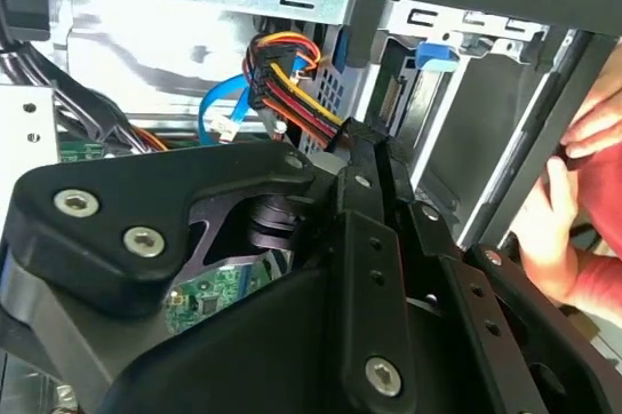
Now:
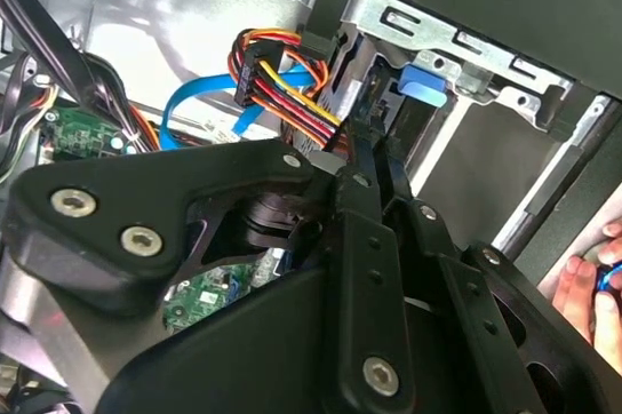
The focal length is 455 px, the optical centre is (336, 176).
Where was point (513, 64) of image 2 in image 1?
[508, 25]
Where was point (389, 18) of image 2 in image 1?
[413, 18]
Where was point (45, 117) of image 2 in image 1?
hidden
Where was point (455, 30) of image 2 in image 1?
[465, 12]
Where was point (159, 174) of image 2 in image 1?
on the gripper
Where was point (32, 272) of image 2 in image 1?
on the gripper
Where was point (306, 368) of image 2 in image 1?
on the gripper
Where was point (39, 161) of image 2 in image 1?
hidden
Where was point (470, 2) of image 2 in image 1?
out of view
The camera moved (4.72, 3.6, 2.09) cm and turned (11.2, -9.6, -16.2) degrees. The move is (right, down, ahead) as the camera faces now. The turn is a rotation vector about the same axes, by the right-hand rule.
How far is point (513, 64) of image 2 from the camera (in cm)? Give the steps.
Same point in image 1: (508, 25)
Lens distortion: small
Without the rotation = (508, 25) rotated by (-11.2, 9.6, 16.2) degrees = (619, 176)
Shift in y = 176 − 64 = 112 px
Pixels from centre = 176 − 176 = 0 px
Depth = (focal length × move down − pixels from centre × move ahead) / shift = (455 × 3.6 − 0 × 2.09) / 112 = (1638 − 0) / 112 = 1638 / 112 = 14.6 cm
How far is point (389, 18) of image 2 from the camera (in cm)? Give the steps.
Same point in image 1: (413, 18)
Lens distortion: small
Without the rotation = (413, 18) rotated by (-11.2, 9.6, 16.2) degrees = (518, 144)
Shift in x = 518 − 389 = 129 px
Pixels from centre = 518 − 336 = 182 px
Depth = (focal length × move right − pixels from centre × move ahead) / shift = (455 × 4.72 − 182 × 2.09) / 129 = (2147.6 − 380.38) / 129 = 1767.22 / 129 = 13.7 cm
